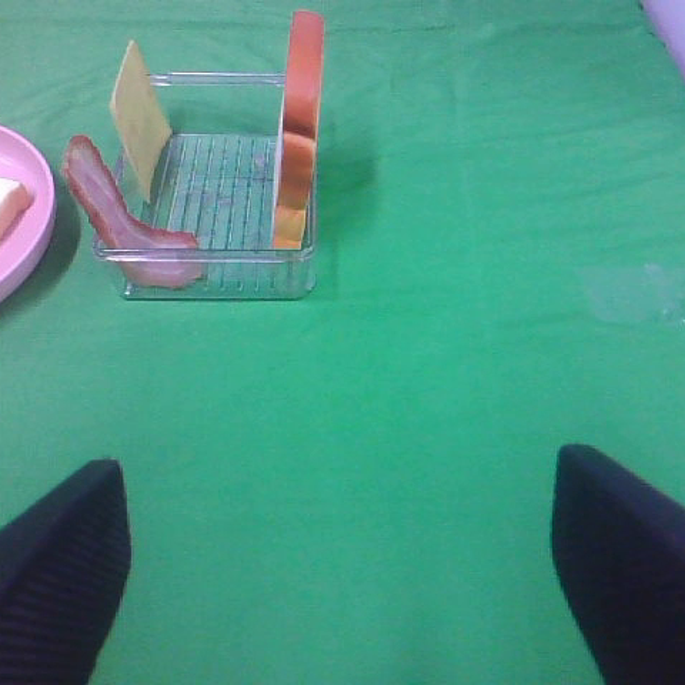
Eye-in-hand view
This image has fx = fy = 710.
Prompt: If the robot kept only the left half of the image, would the bacon strip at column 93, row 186 still be visible?
Response: yes

Prompt: Scanning the gripper right-to-left across the camera view, does it line up with the bacon strip before or after crossing where it is now?
Response: after

